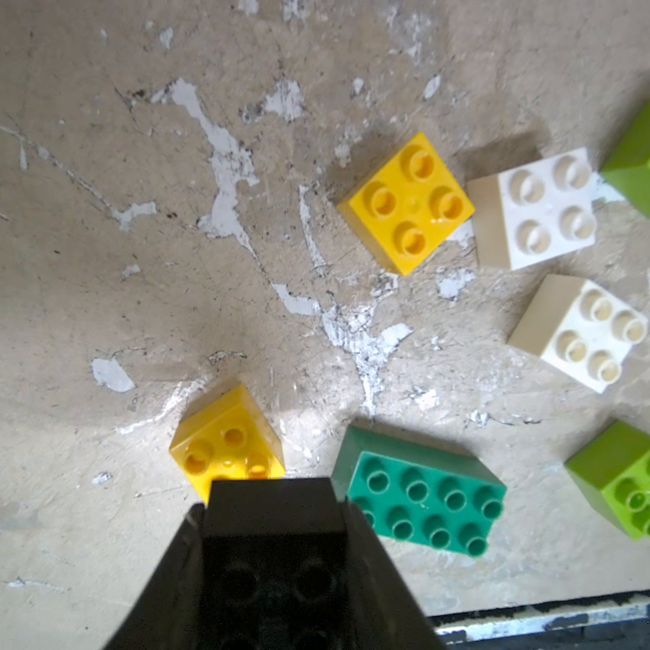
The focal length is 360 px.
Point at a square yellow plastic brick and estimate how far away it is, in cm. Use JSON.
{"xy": [403, 213], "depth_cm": 12.2}
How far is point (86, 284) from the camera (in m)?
0.14
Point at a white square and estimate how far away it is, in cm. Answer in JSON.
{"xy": [533, 204], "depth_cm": 12.2}
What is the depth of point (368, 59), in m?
0.13
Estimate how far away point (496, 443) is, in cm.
16.4
